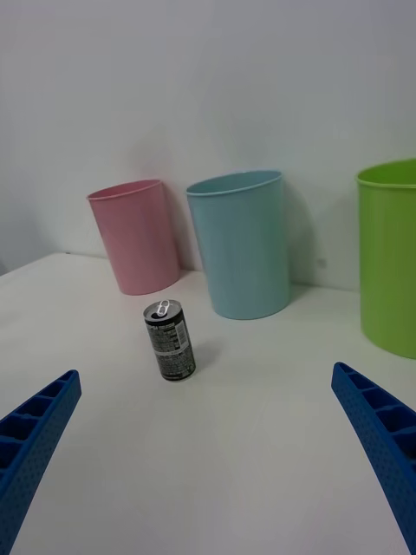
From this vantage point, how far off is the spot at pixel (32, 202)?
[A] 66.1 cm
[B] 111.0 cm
B
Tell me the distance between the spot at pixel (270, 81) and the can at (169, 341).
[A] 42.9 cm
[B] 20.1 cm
A
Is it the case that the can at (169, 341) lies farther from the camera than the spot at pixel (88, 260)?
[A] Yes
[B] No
B
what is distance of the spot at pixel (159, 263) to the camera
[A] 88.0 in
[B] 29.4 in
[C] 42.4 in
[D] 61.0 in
B
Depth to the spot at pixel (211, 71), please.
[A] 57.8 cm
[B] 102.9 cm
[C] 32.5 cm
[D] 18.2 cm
A
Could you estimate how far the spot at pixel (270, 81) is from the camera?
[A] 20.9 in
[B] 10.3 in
A
